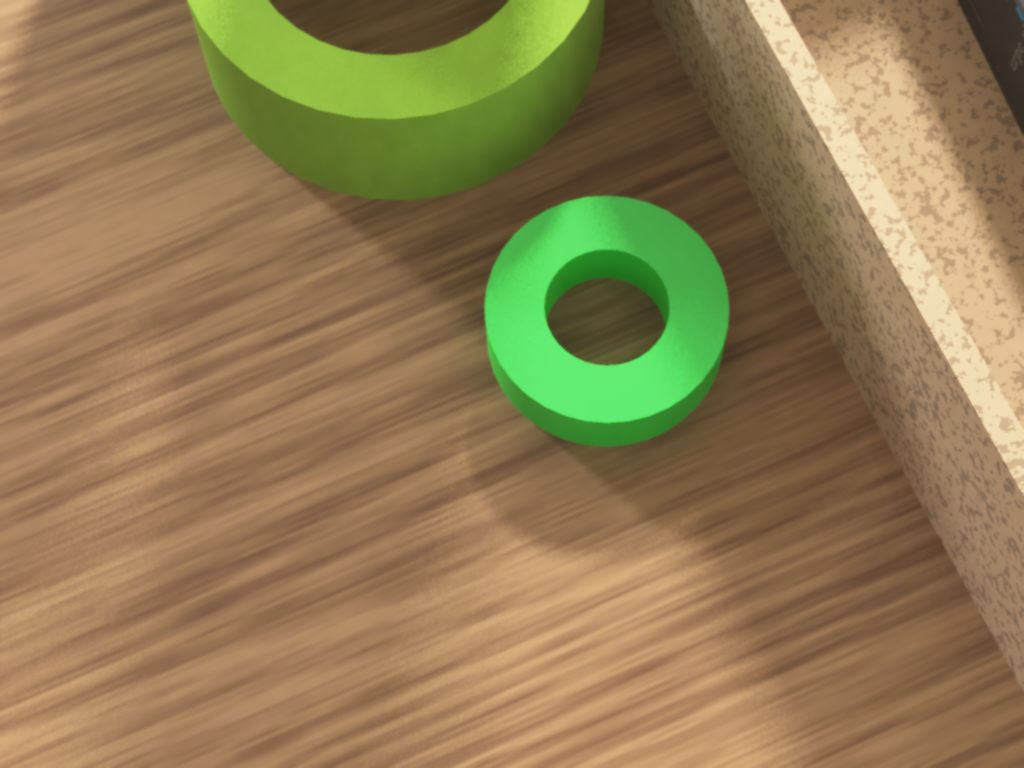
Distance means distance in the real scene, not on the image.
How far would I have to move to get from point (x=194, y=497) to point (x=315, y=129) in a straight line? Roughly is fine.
Roughly 10 centimetres.
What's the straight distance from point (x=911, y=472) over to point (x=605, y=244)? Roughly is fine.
Roughly 10 centimetres.
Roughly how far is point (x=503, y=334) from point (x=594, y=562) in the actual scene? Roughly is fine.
Roughly 6 centimetres.
